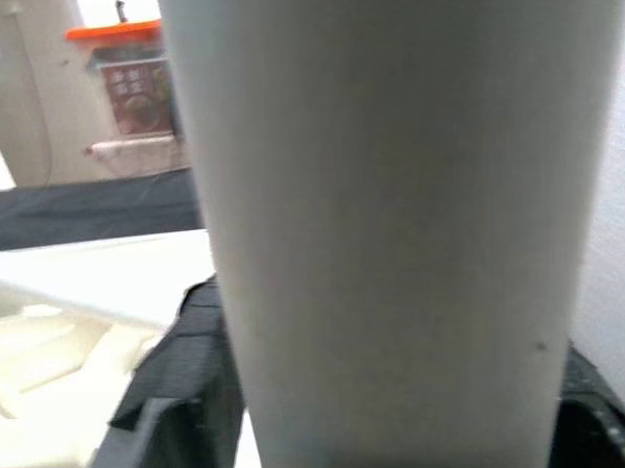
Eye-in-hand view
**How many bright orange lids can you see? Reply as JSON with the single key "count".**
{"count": 1}

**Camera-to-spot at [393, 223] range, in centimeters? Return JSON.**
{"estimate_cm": 4.3}

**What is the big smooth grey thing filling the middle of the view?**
It is a plain grey, rounded object that looks like a cylinder narrowing slightly towards the bottom.

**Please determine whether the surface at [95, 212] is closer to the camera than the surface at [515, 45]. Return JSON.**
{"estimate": false}

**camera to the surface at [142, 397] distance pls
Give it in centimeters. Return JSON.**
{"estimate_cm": 6.0}

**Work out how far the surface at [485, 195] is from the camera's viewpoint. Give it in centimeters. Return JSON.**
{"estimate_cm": 4.2}

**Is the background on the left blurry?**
Yes, it is blurry.

